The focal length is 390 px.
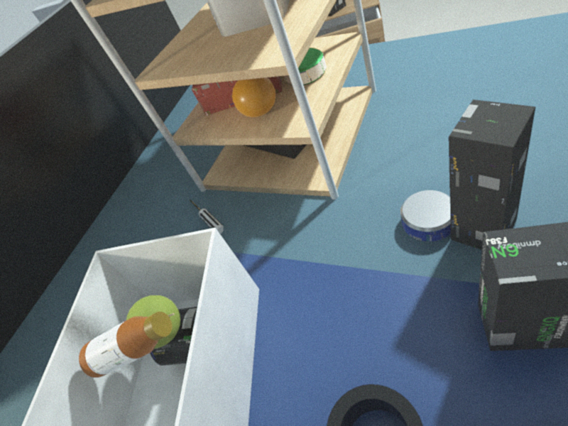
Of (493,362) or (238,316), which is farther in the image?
(238,316)

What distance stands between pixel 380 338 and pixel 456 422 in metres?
0.13

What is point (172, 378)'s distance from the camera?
0.61 meters

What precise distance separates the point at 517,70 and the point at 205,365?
82.6 centimetres

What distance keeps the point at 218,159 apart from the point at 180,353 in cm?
48.8

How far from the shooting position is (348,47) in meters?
0.80

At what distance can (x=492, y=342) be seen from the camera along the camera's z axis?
1.554ft

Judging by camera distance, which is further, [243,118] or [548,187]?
[243,118]

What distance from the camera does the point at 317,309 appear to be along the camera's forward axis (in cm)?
60.7

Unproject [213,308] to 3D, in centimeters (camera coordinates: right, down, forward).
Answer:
(-8.9, 12.0, 49.6)

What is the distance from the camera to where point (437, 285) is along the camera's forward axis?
571 millimetres

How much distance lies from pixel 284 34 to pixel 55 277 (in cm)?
71.2

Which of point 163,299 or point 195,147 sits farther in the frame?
point 195,147

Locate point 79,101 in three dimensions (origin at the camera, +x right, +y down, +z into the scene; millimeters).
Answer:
(-472, -256, 907)

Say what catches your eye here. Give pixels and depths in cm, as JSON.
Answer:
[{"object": "can", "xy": [427, 216], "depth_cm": 61.2}, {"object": "bottle", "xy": [123, 343], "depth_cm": 45.3}, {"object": "box", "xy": [487, 168], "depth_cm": 46.5}, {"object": "screwdriver", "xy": [209, 219], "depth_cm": 78.9}]

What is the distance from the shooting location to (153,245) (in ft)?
1.88

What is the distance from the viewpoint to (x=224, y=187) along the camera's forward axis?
2.808 feet

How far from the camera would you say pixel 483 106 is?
47.8 cm
